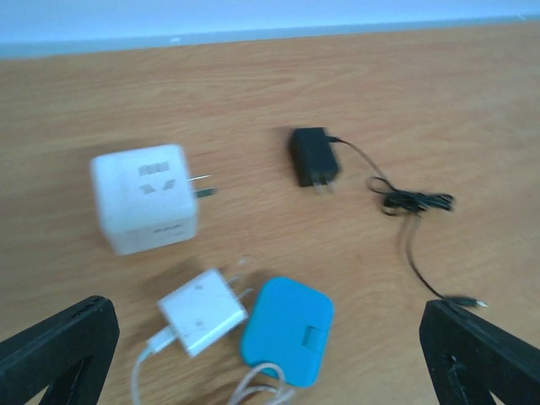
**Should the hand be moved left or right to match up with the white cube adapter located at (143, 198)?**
left

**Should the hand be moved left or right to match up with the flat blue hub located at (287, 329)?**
right

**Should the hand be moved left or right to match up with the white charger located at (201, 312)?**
left

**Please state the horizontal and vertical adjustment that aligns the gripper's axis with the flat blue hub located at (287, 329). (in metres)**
right by 0.012, down by 0.107

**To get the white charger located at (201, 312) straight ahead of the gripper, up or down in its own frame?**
down

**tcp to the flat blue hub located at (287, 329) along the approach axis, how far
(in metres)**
0.094

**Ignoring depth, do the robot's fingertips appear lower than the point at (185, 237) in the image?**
yes

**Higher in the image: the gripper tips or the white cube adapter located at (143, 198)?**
the white cube adapter located at (143, 198)

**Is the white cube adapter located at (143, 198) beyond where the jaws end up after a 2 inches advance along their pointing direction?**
yes

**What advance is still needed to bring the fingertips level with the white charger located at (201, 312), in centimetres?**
8.6

